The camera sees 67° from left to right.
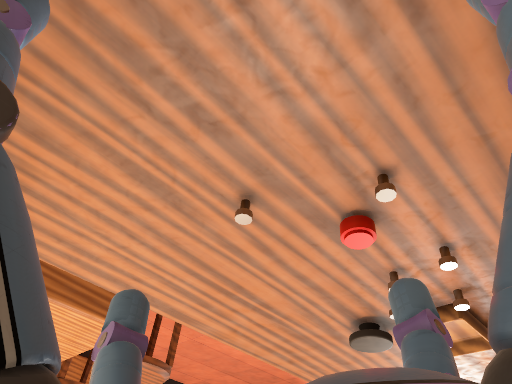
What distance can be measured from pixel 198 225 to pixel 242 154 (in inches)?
6.99

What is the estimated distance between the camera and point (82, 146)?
0.517 metres

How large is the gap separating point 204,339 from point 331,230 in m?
2.764

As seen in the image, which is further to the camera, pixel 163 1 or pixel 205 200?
pixel 205 200

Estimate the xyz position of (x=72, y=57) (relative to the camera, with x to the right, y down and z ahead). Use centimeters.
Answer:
(-20.1, -14.7, 42.0)

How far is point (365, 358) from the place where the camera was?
3.221ft

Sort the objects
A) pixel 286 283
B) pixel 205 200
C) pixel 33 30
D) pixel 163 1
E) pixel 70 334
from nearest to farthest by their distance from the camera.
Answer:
pixel 33 30 < pixel 163 1 < pixel 205 200 < pixel 286 283 < pixel 70 334

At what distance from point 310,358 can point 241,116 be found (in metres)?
0.784

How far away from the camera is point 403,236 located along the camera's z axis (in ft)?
1.972

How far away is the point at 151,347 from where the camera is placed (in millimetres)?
2089

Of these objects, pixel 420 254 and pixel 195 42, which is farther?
pixel 420 254

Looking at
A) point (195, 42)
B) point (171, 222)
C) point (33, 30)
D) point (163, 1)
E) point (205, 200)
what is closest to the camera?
point (33, 30)

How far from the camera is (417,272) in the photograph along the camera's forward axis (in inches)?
26.45

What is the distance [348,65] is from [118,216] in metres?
0.428

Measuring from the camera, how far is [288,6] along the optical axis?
0.361 meters

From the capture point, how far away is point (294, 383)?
369.6 centimetres

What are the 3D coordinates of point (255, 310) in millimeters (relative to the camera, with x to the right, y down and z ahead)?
(-1, 257, 834)

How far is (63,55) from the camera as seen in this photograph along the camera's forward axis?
0.419 metres

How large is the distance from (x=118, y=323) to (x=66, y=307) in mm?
1399

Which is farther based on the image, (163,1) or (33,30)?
(163,1)

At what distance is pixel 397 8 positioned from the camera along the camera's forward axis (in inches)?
13.94

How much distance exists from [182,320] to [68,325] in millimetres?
864

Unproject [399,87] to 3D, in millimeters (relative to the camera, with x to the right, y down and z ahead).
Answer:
(154, -112, 413)
